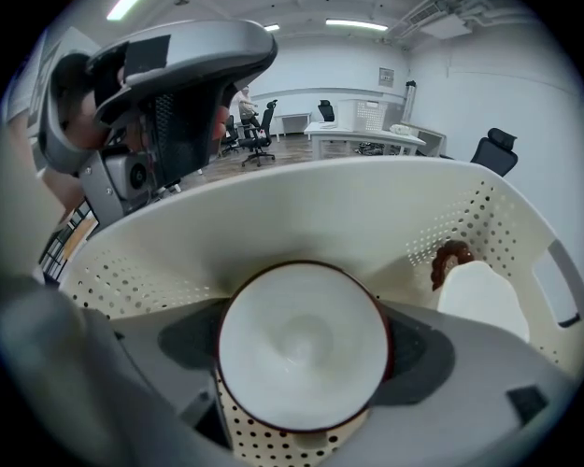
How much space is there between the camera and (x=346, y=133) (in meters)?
0.789

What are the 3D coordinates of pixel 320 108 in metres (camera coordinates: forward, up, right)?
(2.806, 3.171, 0.713)

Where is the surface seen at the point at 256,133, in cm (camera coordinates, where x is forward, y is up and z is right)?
(209.8, 174.7, -63.0)

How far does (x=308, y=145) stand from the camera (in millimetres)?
3023

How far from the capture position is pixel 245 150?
131.45 inches

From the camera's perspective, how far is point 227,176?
2349mm

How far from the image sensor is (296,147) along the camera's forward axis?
118.45 inches

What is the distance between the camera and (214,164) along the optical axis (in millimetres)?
2988

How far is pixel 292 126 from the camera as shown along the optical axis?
12.231 ft

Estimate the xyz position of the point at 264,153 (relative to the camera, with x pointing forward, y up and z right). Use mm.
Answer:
(2542, 1588, -547)

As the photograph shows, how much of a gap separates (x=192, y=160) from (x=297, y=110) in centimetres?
499.5

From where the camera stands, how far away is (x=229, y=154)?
3.385 m

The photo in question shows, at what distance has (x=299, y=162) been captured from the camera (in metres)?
2.372
